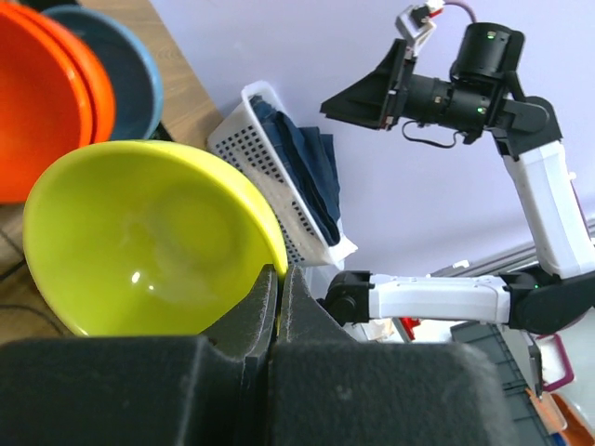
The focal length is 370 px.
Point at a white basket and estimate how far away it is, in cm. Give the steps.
Location: (238, 141)
Opposite edges: (236, 108), (317, 265)
Span in the image = sqrt((317 - 236)^2 + (265 - 108)^2) = 177 px
Physical span ≈ 29.3 cm
Depth = focal length * physical span / span in the image = 370 * 29.3 / 177 = 61.2 cm
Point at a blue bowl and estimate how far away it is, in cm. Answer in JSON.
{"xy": [131, 67], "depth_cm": 29.6}
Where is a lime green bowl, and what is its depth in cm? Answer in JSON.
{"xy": [150, 236], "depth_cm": 17.7}
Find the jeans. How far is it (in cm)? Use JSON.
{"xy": [317, 152], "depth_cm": 74.5}
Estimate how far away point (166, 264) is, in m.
0.183
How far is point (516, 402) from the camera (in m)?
2.196
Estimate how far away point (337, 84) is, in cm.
73.8
